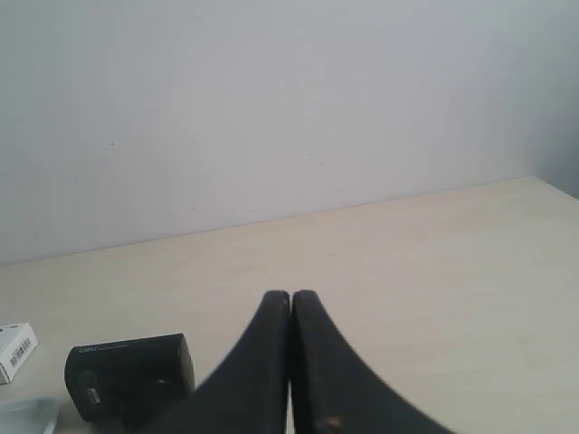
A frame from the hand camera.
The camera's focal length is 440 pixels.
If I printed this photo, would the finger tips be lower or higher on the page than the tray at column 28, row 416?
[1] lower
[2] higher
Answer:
[2] higher
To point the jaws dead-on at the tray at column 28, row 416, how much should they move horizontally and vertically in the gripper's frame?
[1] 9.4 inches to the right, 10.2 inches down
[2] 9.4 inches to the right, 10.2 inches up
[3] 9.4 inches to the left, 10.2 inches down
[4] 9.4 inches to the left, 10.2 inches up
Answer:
[3] 9.4 inches to the left, 10.2 inches down
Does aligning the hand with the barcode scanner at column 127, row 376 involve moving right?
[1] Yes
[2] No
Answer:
[2] No
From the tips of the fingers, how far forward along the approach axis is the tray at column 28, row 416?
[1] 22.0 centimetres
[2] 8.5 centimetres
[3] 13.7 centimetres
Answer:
[1] 22.0 centimetres
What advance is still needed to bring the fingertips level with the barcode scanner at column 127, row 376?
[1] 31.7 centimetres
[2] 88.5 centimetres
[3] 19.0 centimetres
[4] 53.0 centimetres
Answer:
[3] 19.0 centimetres
